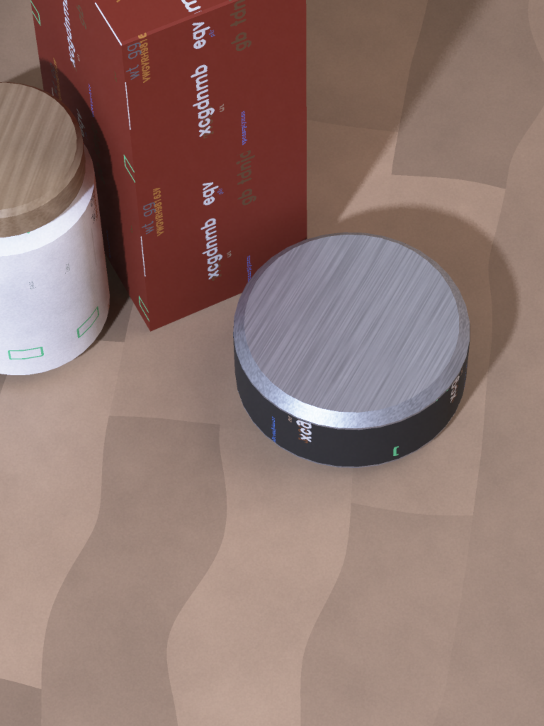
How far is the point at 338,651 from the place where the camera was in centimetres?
82.2

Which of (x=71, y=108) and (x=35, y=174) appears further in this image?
(x=71, y=108)

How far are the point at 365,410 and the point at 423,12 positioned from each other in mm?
219

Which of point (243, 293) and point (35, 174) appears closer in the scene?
point (35, 174)

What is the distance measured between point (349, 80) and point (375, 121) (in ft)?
0.077

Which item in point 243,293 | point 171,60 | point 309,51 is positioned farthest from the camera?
point 309,51

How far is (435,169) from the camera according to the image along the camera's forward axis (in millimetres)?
936

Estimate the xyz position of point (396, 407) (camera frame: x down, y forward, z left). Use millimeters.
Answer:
(15, 835, -43)

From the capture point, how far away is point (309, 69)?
96.5 cm

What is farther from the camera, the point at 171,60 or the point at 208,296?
the point at 208,296

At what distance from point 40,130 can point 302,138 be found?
0.093 meters

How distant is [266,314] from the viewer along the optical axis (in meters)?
0.857

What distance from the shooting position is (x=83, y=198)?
827mm

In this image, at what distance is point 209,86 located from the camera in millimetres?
797

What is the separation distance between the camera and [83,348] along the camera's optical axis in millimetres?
883

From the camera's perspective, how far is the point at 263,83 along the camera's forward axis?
0.809 metres

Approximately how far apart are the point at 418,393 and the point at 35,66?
236 millimetres

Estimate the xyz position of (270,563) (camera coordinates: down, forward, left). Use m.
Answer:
(0.071, 0.841, 0.001)

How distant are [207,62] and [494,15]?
227 mm

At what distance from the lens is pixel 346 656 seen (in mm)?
821

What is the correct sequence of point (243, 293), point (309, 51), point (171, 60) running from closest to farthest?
point (171, 60)
point (243, 293)
point (309, 51)

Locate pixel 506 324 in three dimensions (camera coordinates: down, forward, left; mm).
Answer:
(-14, 895, -88)
